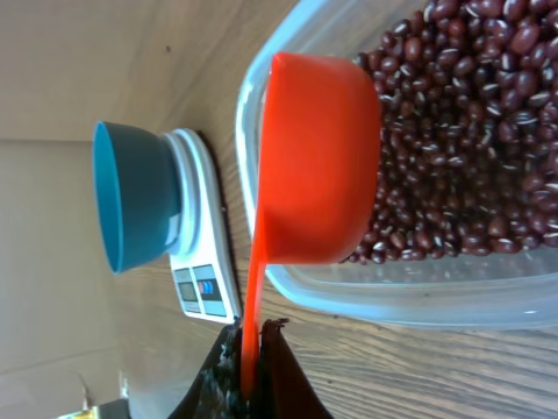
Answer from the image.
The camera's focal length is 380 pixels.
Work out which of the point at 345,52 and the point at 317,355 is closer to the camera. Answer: The point at 345,52
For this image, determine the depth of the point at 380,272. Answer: 0.174 metres
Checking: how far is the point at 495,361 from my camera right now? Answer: 0.169 metres
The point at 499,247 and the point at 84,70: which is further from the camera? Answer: The point at 84,70
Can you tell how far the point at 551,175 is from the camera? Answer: 0.122 metres
